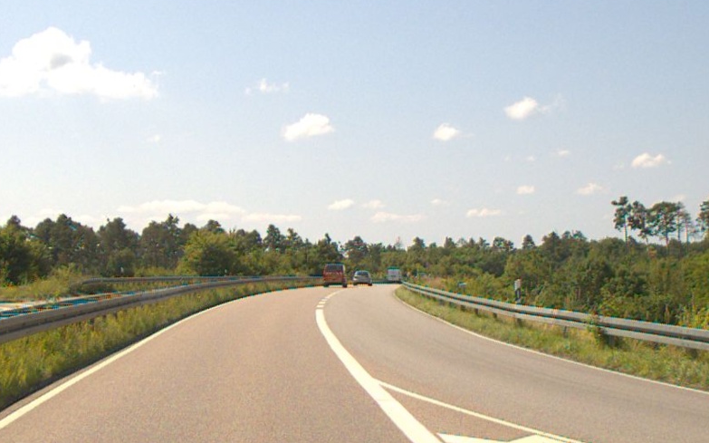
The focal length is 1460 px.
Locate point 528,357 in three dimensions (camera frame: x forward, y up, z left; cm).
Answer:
(2683, -236, -316)

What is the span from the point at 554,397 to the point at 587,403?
25.8 inches

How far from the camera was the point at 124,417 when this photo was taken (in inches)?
569

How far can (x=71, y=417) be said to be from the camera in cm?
1428

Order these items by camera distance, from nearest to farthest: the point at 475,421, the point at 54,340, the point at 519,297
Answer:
the point at 475,421
the point at 54,340
the point at 519,297

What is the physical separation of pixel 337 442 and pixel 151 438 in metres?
1.63

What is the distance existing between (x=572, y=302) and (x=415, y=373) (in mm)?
10943

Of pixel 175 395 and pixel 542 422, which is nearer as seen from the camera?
pixel 542 422

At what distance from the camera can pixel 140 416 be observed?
14531 millimetres

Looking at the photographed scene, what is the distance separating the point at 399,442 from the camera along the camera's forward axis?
41.9 feet

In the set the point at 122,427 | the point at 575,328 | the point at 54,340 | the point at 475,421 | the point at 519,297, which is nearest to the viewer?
the point at 122,427

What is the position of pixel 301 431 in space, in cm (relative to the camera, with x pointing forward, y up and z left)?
(1349, -185, 49)

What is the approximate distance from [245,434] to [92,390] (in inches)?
191

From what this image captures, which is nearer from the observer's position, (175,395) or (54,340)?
(175,395)

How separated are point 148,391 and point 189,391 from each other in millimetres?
492

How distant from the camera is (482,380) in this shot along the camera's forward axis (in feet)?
68.3

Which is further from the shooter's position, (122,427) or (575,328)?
(575,328)

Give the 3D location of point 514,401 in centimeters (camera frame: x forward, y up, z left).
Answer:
(1732, -202, -188)

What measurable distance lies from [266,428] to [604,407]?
16.2 ft

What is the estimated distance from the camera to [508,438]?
43.4 ft

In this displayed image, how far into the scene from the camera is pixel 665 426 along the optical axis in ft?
49.3

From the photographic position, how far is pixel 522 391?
62.4ft

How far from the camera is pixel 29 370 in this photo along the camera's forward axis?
18.7m
